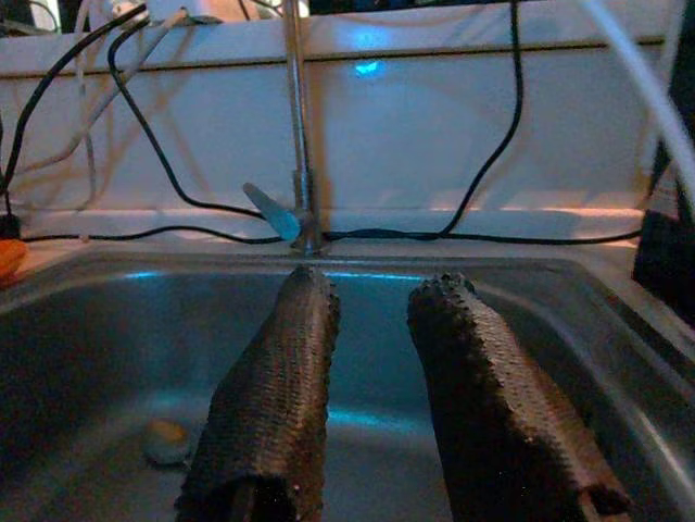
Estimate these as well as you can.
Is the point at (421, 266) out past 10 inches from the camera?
yes
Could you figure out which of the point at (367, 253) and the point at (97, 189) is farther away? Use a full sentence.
When the point at (367, 253) and the point at (97, 189) are compared by camera distance, the farther is the point at (97, 189).
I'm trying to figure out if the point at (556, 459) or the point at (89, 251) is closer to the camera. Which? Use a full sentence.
Between the point at (556, 459) and the point at (89, 251), the one closer to the camera is the point at (556, 459).
